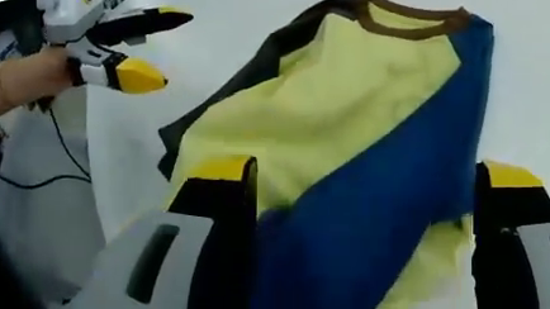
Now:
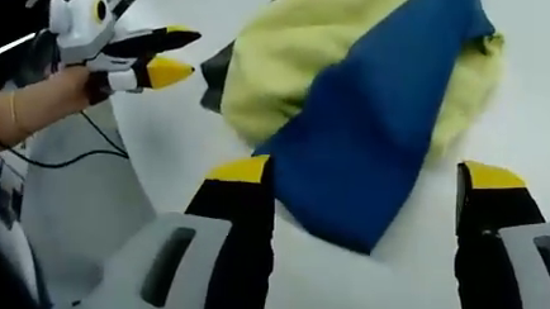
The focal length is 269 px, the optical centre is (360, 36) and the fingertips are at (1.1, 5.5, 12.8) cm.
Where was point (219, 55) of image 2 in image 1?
[178, 124]
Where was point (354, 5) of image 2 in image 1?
[326, 120]
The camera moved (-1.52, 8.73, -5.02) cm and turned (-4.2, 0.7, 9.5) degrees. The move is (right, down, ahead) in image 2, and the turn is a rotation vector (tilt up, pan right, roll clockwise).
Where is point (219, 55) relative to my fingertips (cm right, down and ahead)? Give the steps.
In image 1: (178, 124)
Lens distortion: too large to triangulate
Estimated depth ~ 27.7 cm
Right of the camera ~ -16.1 cm
Down from the camera ~ 2.1 cm
Offset = (right, down, depth) - fingertips = (-16.1, 2.1, 27.7) - (1.1, 5.5, 12.8) = (-17.2, -3.4, 14.9) cm
Between the fingers? no
